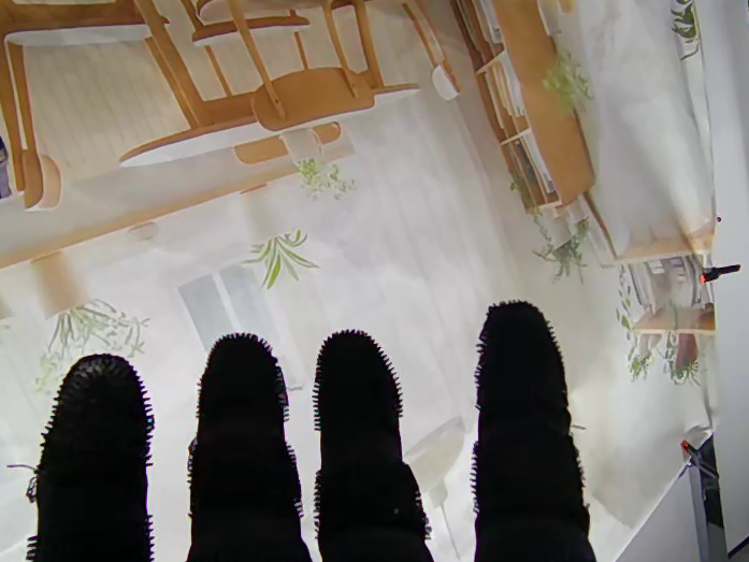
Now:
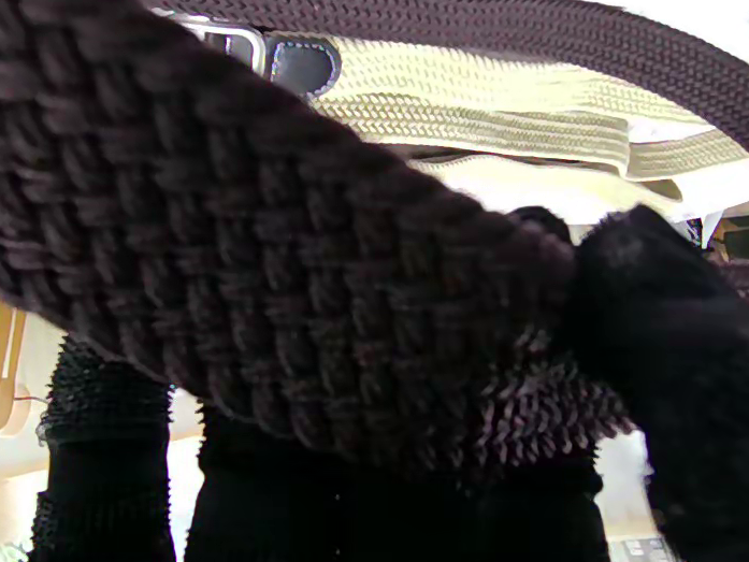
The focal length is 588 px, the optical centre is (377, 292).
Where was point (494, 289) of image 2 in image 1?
moved
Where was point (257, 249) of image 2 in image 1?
moved
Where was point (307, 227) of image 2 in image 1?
moved
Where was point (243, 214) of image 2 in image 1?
moved
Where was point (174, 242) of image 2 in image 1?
moved
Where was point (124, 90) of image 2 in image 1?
moved
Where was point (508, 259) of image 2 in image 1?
moved
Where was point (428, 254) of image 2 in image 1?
moved
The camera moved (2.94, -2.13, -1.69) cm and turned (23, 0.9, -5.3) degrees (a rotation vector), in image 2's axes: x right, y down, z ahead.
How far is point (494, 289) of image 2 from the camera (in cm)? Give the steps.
In image 1: it moved, so can't triangulate
Depth by eye ≈ 7.9 cm
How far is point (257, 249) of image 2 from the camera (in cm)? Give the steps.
In image 1: it moved, so can't triangulate
Depth by eye ≈ 7.4 cm
